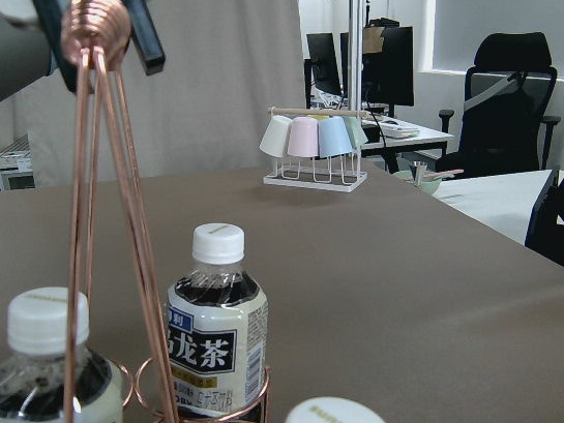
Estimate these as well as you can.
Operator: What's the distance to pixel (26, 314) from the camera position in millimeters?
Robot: approx. 203 mm
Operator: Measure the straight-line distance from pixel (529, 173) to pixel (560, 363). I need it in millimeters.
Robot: approx. 1185 mm
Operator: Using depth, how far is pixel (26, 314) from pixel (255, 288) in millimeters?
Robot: approx. 127 mm
